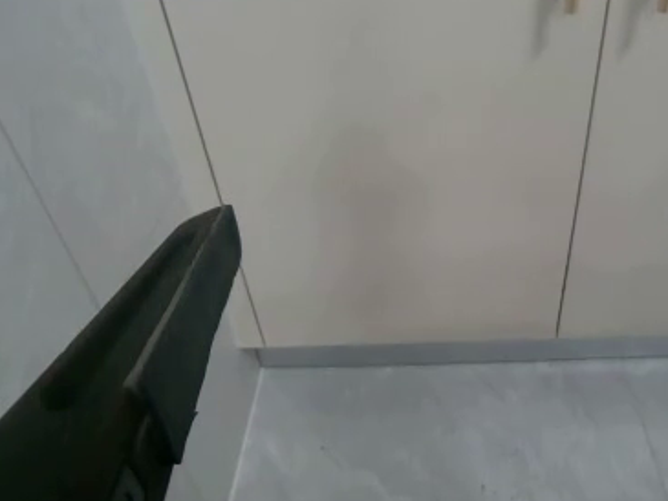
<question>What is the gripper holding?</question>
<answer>Nothing visible.</answer>
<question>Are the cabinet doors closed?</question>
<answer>Yes, they're closed.</answer>
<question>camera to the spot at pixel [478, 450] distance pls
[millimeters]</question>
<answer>812</answer>
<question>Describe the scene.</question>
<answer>A dark gripper finger reaches in from the lower left in front of plain, pale cabinet doors. Below the doors are a grey baseboard strip and a grey floor, and a grey wall is on the left. Parts of two door handles show at the upper right.</answer>
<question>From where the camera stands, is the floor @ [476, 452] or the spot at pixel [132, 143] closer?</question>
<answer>spot at pixel [132, 143]</answer>
